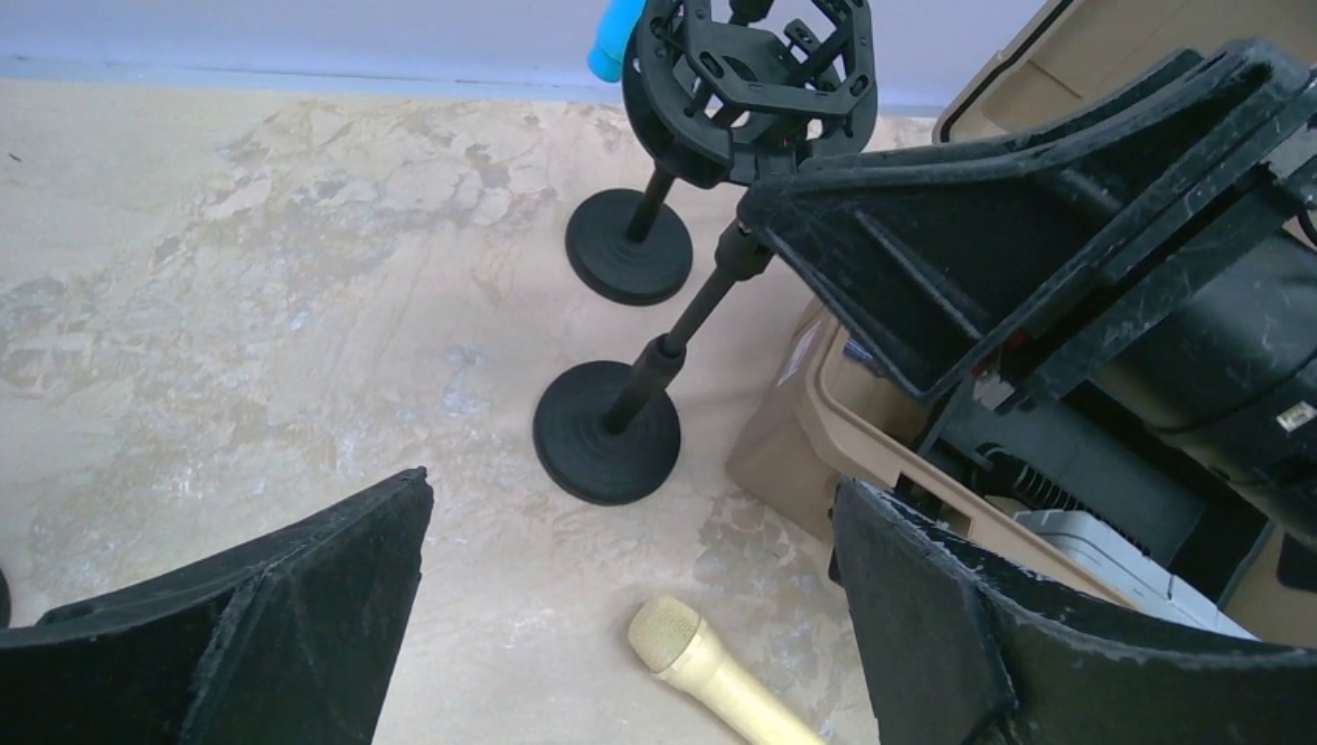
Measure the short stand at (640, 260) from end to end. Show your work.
True size ≈ 10.7 cm
Endpoints: (608, 191), (659, 301)
Size in the image = √((659 - 608)² + (301 - 191)²) = 121 px
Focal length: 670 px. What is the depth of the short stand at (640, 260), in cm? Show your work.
Distance from the camera = focal length · true size / size in the image = 670 · 10.7 / 121 = 59.2 cm
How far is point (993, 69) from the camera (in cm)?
42.2
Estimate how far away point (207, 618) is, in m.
0.073
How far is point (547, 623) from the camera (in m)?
0.436
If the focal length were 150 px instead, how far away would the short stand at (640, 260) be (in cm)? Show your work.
Distance from the camera = focal length · true size / size in the image = 150 · 10.7 / 121 = 13.3 cm
